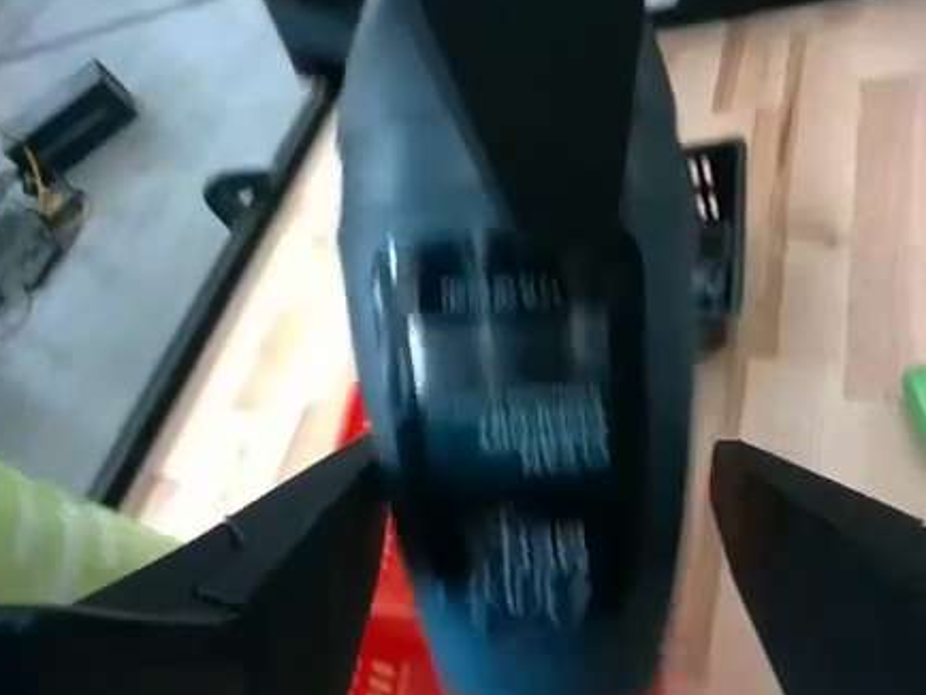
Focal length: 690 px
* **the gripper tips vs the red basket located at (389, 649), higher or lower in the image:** Higher
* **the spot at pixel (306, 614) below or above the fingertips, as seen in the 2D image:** Below
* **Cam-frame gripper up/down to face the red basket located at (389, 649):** Down
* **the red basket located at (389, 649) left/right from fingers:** Left by 2.3 inches
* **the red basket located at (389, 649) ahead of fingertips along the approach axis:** 6.3 inches
